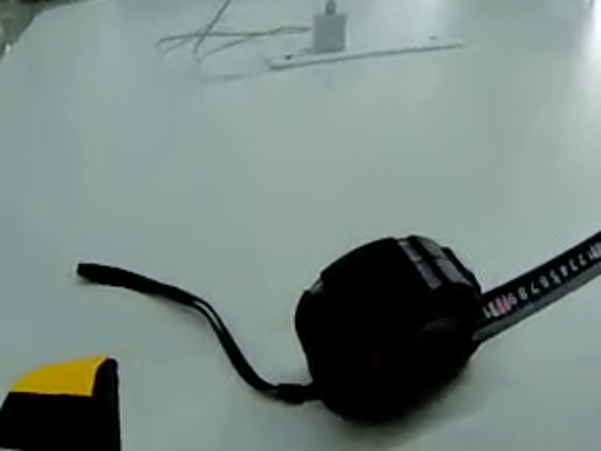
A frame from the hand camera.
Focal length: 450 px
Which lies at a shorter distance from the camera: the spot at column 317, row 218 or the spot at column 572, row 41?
The spot at column 317, row 218.
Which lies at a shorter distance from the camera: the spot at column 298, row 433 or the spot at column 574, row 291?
The spot at column 298, row 433.
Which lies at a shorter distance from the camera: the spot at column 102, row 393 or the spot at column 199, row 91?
The spot at column 102, row 393.
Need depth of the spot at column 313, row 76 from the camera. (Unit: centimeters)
52.5 centimeters.
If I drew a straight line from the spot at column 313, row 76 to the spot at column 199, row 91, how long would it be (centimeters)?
14.1 centimeters.
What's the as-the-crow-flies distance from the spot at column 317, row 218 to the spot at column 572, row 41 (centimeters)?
67.3 centimeters.
